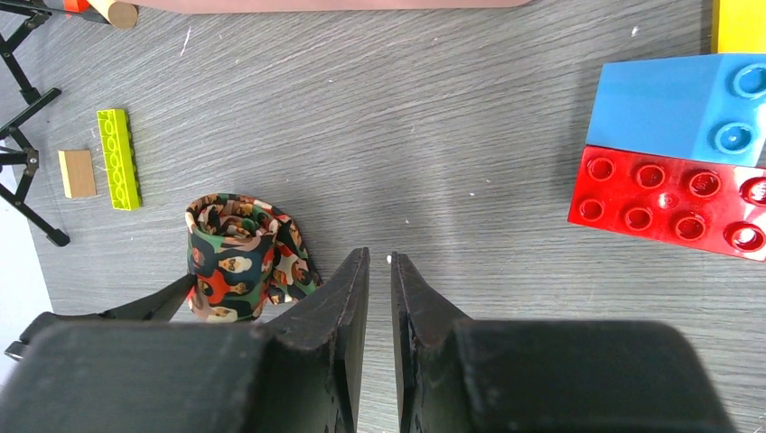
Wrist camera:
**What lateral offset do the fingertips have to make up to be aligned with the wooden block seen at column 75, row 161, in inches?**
Left by 12.9 inches.

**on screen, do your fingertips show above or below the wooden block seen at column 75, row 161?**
Below.

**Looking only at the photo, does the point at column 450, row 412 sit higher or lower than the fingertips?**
Lower.

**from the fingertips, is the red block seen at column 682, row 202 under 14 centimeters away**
Yes.

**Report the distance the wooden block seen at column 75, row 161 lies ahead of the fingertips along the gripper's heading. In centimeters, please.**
22.3 centimeters.

